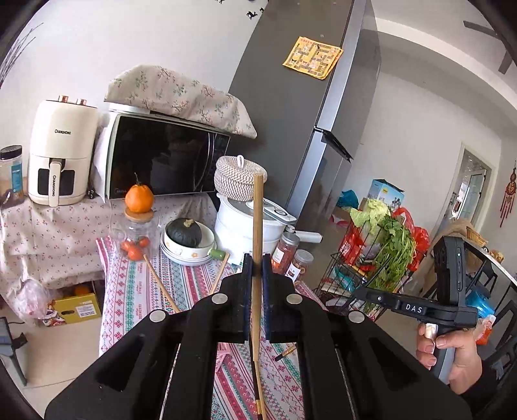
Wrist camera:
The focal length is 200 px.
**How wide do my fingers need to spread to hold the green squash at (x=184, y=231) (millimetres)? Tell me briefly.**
The true width of the green squash at (x=184, y=231) is 76 millimetres.

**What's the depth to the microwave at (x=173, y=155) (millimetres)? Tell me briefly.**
The distance from the camera to the microwave at (x=173, y=155) is 585 millimetres.

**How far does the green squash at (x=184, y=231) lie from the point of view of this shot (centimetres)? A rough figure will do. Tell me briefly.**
The estimated depth of the green squash at (x=184, y=231) from the camera is 51 centimetres.

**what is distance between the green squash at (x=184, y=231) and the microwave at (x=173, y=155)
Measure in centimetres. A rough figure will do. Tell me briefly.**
As the crow flies, the green squash at (x=184, y=231) to the microwave at (x=173, y=155) is 26 centimetres.

